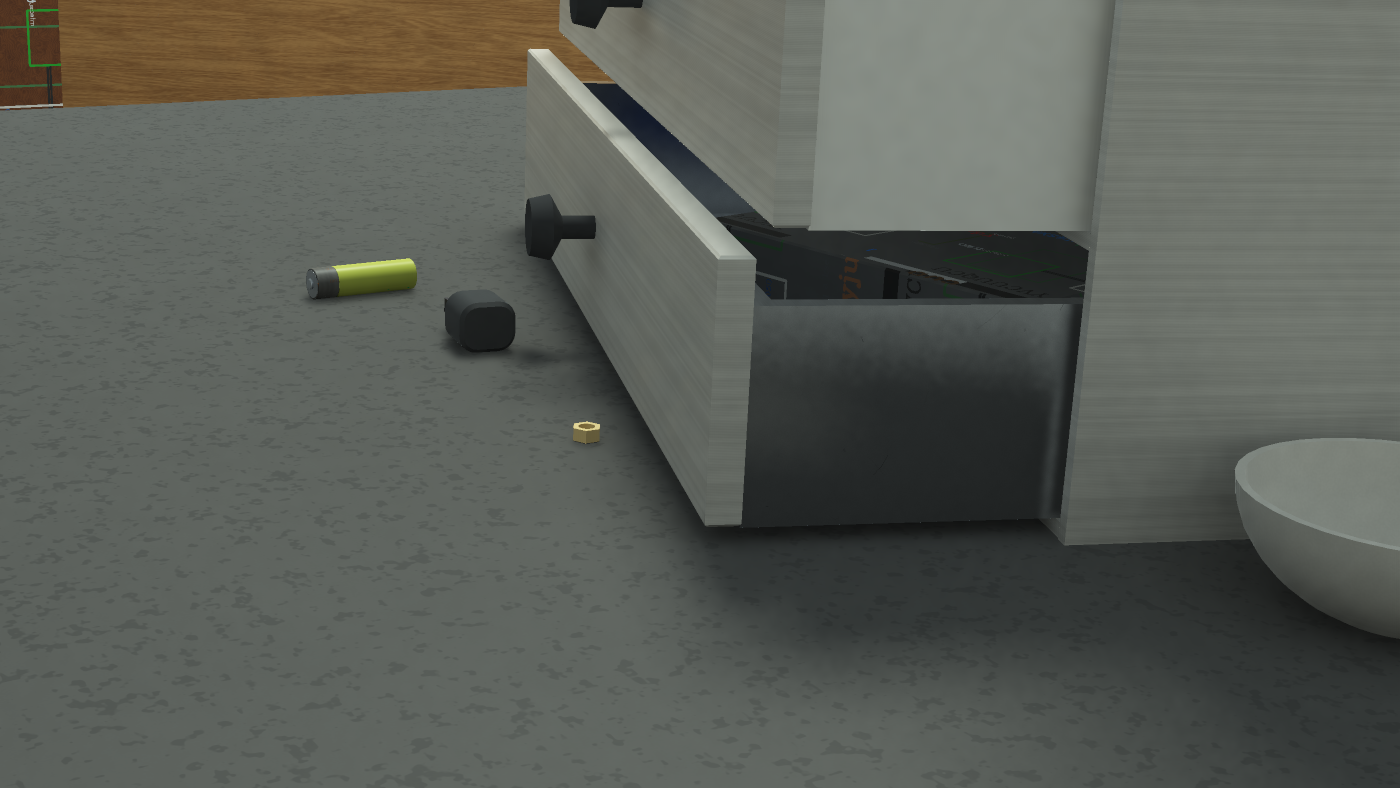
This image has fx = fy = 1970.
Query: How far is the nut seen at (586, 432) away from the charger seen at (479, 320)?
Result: Roughly 12.4cm in a straight line.
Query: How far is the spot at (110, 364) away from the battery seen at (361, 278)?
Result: Roughly 14.7cm in a straight line.
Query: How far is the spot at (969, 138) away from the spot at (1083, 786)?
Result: Roughly 21.4cm in a straight line.
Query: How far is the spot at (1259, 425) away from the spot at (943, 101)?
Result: Roughly 15.5cm in a straight line.
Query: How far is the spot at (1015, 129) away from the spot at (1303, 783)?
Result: Roughly 22.1cm in a straight line.
